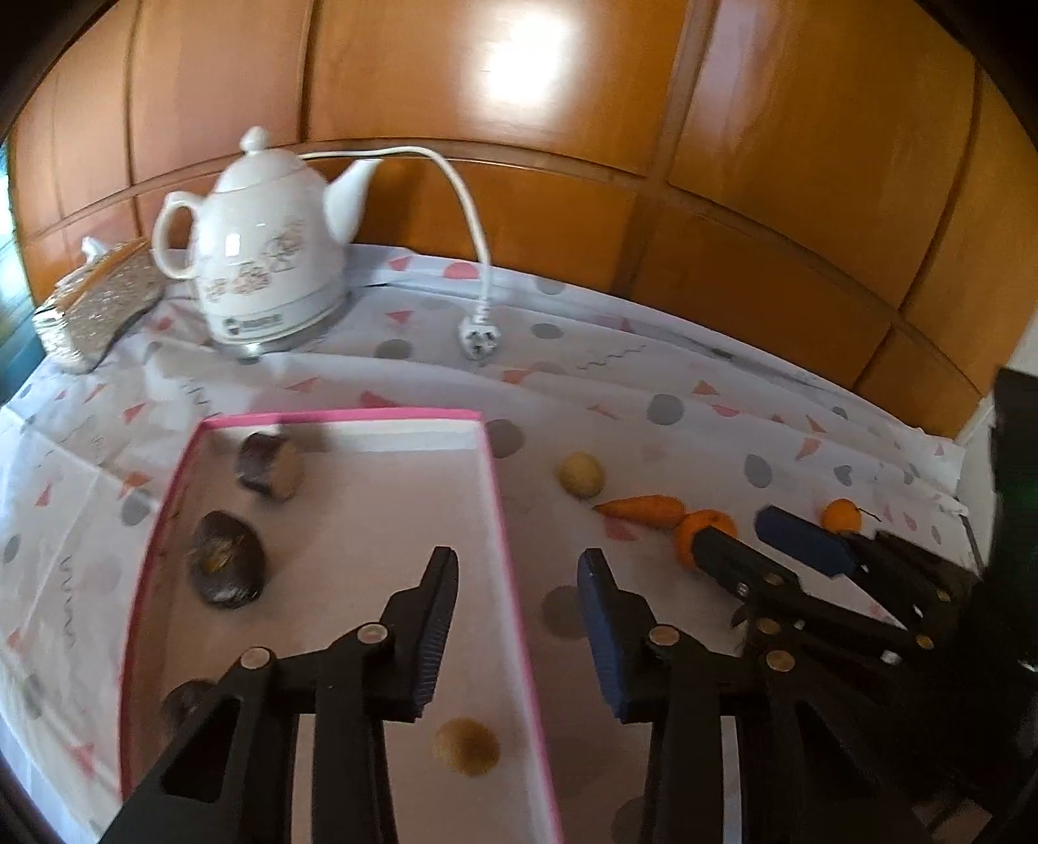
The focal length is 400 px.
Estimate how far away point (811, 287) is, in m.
0.341
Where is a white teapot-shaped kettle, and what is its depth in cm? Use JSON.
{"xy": [272, 230], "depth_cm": 22.6}
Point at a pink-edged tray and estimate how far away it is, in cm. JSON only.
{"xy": [394, 485], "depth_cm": 22.1}
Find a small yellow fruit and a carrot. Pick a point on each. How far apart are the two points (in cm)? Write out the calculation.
Small yellow fruit: at (582, 476), depth ≈ 23.3 cm
Carrot: at (654, 511), depth ≈ 23.1 cm
Difference in the image plane ≈ 5.0 cm
Depth difference = 23.3 - 23.1 = 0.2 cm
Total distance = √(difference in the image plane² + depth difference²) = √(5.0² + 0.2²) = 5.0 cm
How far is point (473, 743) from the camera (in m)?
0.128
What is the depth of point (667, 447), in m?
0.287
